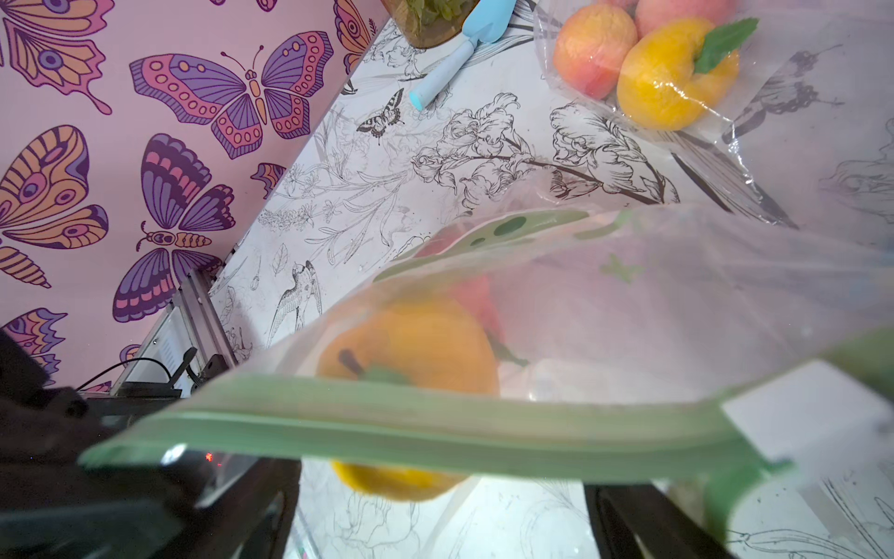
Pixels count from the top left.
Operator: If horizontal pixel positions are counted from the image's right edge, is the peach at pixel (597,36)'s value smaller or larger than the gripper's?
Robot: Smaller
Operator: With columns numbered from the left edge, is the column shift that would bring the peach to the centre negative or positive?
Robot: Negative
